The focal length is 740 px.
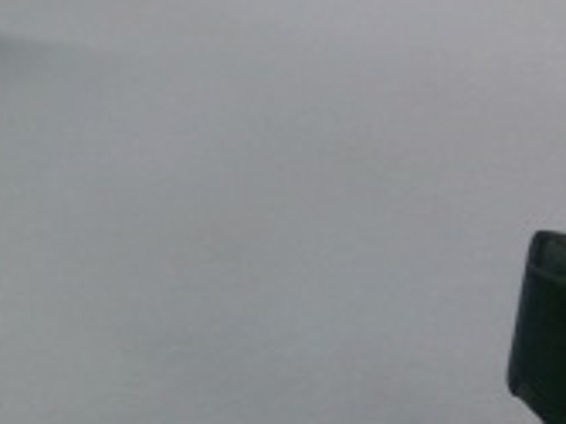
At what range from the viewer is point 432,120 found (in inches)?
10.98

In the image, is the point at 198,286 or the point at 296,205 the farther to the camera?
the point at 296,205

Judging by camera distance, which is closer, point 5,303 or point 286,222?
point 5,303

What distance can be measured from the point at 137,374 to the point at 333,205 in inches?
3.45

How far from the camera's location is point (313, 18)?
34.2cm

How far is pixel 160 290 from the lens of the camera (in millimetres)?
202

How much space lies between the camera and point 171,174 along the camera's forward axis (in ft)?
0.797

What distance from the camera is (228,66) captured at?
30.3 cm

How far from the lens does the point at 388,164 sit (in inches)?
10.07

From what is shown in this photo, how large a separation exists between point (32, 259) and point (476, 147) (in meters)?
0.153

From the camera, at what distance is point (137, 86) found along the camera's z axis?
28.6 cm

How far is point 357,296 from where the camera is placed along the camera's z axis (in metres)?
0.207

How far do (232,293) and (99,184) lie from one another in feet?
0.210

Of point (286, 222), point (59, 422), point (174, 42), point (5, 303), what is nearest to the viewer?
point (59, 422)

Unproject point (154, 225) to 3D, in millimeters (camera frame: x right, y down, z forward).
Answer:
(-40, 4, 223)

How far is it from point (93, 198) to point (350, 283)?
0.084m

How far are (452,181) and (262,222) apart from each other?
0.212ft

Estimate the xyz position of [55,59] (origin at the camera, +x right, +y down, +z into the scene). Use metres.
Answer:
(-0.096, -0.065, 0.301)

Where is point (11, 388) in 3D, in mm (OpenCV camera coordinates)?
(-66, 43, 170)

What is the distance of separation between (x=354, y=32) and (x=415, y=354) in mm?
180

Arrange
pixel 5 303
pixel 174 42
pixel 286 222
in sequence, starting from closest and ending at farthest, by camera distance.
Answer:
1. pixel 5 303
2. pixel 286 222
3. pixel 174 42

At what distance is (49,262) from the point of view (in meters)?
0.206
